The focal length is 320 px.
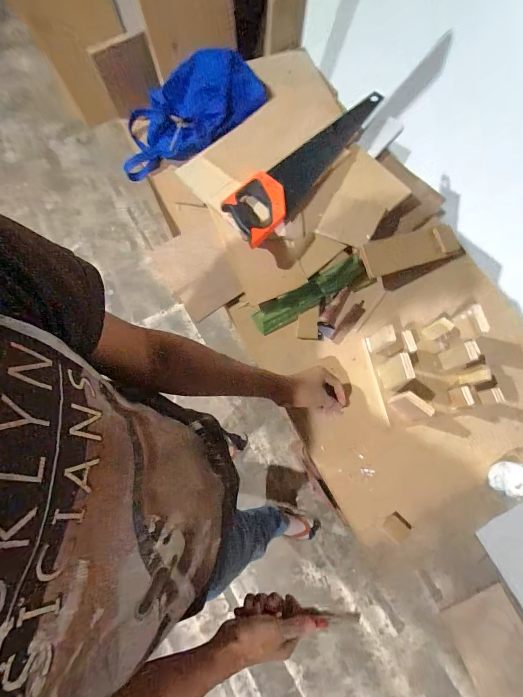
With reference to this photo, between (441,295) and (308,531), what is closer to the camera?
(441,295)

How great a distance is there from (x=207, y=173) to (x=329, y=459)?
61.9 centimetres

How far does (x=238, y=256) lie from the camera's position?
0.657 m

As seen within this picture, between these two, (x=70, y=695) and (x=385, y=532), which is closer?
(x=70, y=695)

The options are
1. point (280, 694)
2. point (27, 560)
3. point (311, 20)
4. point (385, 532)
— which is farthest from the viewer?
point (280, 694)

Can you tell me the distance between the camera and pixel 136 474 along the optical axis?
0.280m

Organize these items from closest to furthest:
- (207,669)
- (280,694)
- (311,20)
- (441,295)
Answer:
(207,669), (441,295), (311,20), (280,694)

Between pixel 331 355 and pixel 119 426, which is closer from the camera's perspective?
pixel 119 426

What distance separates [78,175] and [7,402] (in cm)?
182.4

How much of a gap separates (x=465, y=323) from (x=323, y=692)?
4.360ft

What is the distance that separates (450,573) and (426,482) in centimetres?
88.0

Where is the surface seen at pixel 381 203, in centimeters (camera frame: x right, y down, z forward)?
(24.3, -29.5, 64.6)

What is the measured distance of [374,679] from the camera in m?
1.061

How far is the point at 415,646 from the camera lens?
1107mm

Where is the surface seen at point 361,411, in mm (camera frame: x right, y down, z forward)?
(196, 124, 621)

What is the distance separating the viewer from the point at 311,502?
1.249m

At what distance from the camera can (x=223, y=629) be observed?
0.433 meters

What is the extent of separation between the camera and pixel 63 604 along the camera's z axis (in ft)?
0.646

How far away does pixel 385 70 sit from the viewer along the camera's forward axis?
1.020m

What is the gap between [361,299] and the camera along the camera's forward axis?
25.77 inches

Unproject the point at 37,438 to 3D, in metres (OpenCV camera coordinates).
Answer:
(-0.137, 0.055, 0.194)

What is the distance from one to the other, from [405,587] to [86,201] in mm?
2169

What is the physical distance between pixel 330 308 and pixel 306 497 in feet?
2.981
